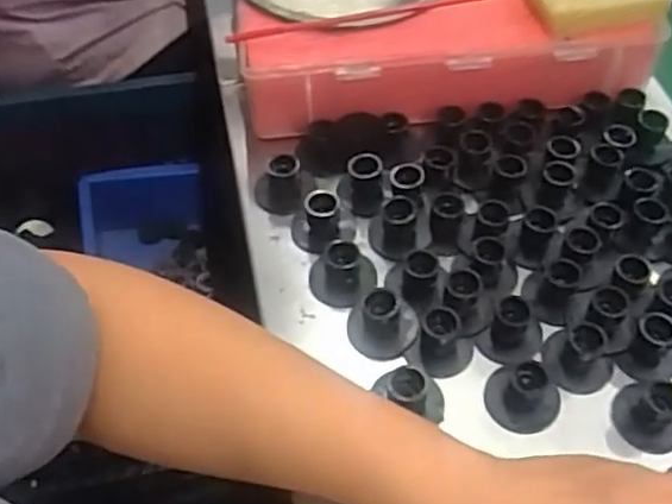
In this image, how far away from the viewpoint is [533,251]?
46.6cm

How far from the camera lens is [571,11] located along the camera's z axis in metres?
0.497

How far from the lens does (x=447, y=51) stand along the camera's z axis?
0.489m

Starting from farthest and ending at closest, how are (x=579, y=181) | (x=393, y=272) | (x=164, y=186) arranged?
(x=164, y=186) → (x=579, y=181) → (x=393, y=272)

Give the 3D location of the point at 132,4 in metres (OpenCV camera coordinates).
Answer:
(-0.217, -0.267, 0.822)

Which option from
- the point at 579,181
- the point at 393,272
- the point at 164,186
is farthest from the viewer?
the point at 164,186

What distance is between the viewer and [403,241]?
0.468m

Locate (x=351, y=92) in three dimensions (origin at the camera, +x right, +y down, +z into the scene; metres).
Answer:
(0.012, -0.108, 0.500)

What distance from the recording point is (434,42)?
19.39 inches

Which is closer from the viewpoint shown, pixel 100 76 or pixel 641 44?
pixel 641 44

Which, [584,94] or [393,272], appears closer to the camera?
[393,272]

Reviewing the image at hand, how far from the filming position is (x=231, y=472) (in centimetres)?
35.3

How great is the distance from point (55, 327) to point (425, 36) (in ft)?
1.020

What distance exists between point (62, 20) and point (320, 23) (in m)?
0.411

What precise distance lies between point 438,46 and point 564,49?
0.089m

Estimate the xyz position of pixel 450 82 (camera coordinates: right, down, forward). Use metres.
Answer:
(0.080, -0.117, 0.505)

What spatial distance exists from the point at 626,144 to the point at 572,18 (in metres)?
0.094

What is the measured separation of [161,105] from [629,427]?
0.600 meters

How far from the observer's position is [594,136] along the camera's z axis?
0.509 metres

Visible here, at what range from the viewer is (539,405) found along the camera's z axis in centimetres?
39.4

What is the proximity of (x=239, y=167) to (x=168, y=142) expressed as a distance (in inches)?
11.91

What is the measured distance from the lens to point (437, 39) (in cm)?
49.2
